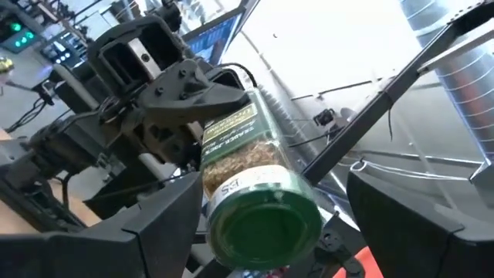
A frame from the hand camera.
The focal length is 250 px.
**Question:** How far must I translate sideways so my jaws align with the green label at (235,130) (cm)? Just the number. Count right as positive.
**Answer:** -1.7

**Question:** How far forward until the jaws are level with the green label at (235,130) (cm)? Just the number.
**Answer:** 2.9

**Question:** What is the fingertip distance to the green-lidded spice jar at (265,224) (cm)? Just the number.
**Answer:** 2.1

